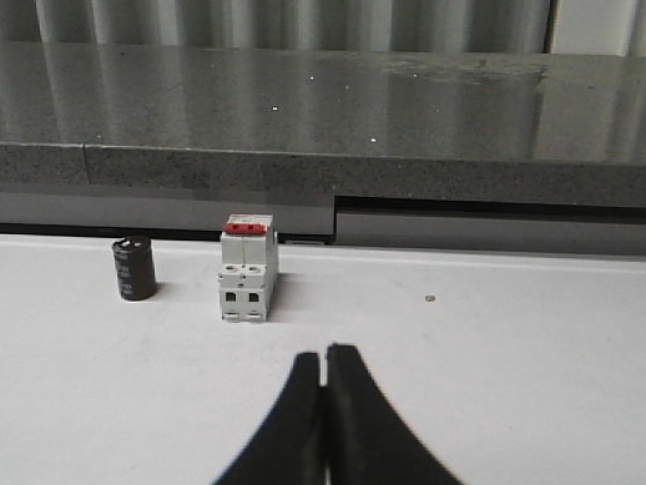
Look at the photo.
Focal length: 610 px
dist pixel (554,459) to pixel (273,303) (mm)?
It's about 239 millimetres.

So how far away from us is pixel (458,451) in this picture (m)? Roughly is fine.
0.36 metres.

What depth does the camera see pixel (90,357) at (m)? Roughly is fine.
That's 0.44 metres.

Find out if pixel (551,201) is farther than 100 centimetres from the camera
no

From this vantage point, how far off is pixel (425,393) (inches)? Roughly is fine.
Roughly 16 inches.

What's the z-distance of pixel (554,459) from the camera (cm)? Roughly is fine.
36 centimetres, roughly.

